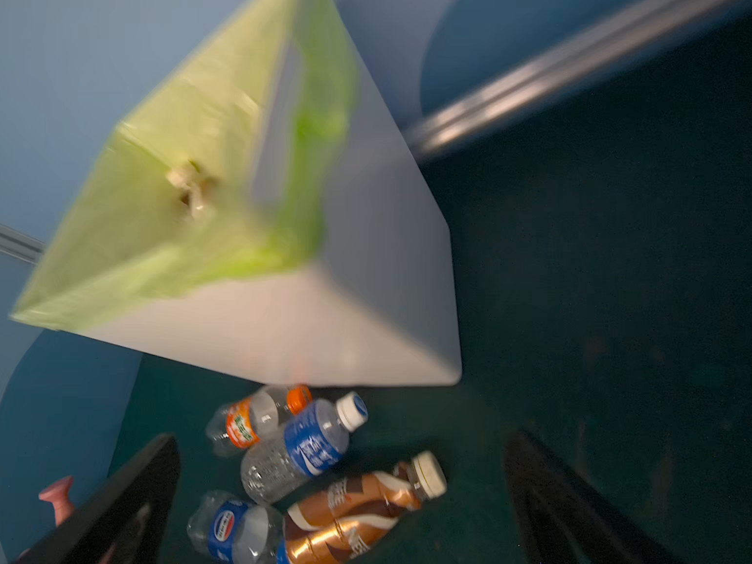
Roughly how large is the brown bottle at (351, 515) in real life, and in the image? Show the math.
Real span ≈ 18.8 cm
Edge pixels: (276, 557), (439, 467)
Span in pixels = √((439 − 276)² + (557 − 467)²) = 186 px
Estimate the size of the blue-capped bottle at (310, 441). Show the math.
Real span ≈ 16.6 cm
Edge pixels: (245, 490), (363, 403)
Span in pixels = √((363 − 245)² + (490 − 403)²) = 147 px
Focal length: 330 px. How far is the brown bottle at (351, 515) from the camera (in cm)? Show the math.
Depth = focal length × real span ÷ span in pixels = 330 × 18.8 ÷ 186 = 33.4 cm
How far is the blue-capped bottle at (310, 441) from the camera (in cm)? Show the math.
Depth = focal length × real span ÷ span in pixels = 330 × 16.6 ÷ 147 = 37.3 cm
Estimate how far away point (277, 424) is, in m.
0.404
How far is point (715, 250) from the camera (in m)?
0.278
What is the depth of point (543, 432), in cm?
29.3
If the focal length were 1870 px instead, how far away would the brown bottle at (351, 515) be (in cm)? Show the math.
Depth = focal length × real span ÷ span in pixels = 1870 × 18.8 ÷ 186 = 189.0 cm
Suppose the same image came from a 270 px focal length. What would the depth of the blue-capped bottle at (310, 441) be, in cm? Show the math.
Depth = focal length × real span ÷ span in pixels = 270 × 16.6 ÷ 147 = 30.5 cm
